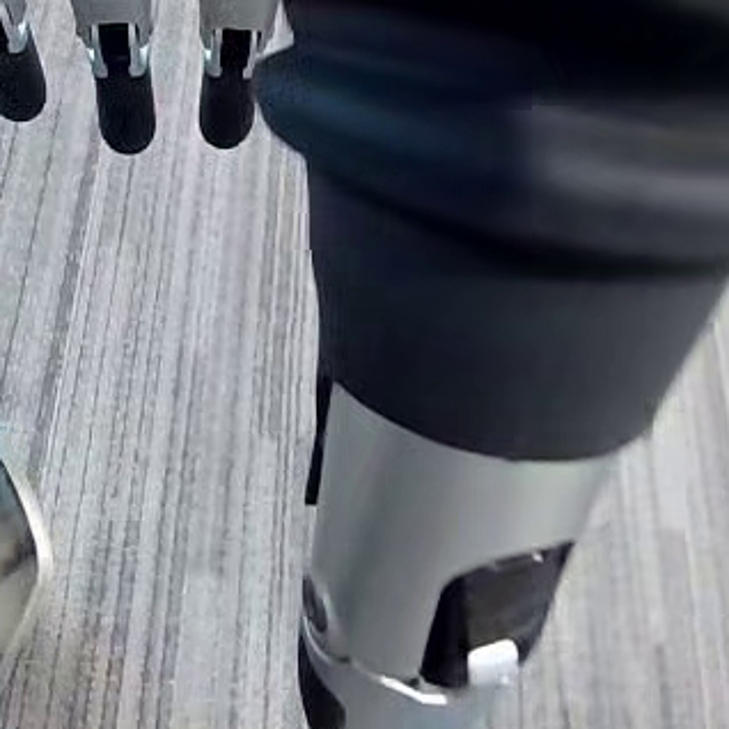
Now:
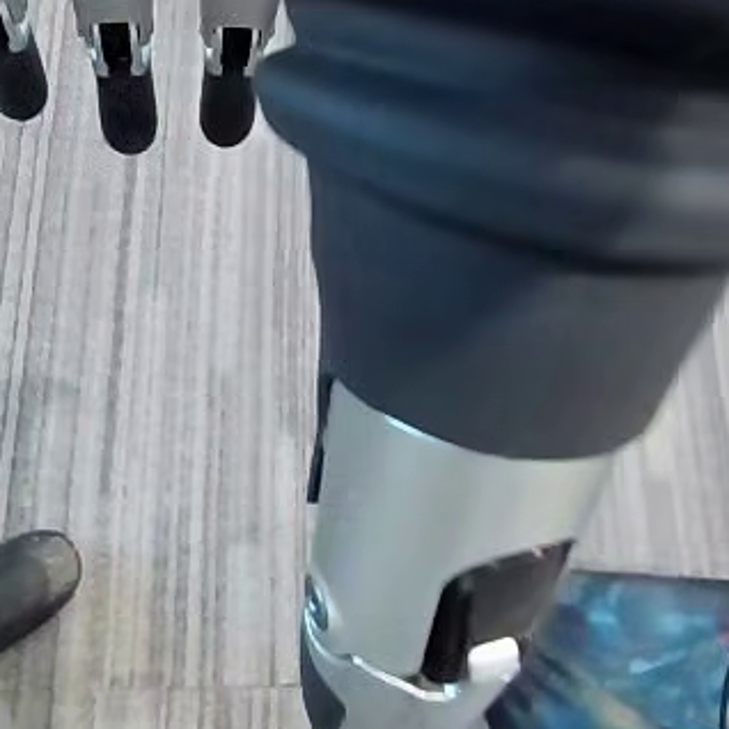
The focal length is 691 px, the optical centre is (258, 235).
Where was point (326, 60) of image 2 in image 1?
on the gripper
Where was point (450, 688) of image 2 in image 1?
on the gripper
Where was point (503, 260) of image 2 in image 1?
on the gripper
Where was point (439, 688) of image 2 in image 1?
on the gripper
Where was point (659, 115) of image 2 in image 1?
on the gripper
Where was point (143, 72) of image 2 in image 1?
on the gripper
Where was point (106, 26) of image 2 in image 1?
on the gripper
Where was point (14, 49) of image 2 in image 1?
on the gripper
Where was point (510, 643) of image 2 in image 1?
on the gripper
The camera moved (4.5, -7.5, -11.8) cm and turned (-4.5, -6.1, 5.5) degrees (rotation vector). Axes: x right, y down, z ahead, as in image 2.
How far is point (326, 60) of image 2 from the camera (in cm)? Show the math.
Match in image 1: it moves with the camera, so can't triangulate
Estimated depth ≈ 6.1 cm
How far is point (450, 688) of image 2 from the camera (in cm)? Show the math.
Match in image 1: it moves with the camera, so can't triangulate
Estimated depth ≈ 8.5 cm
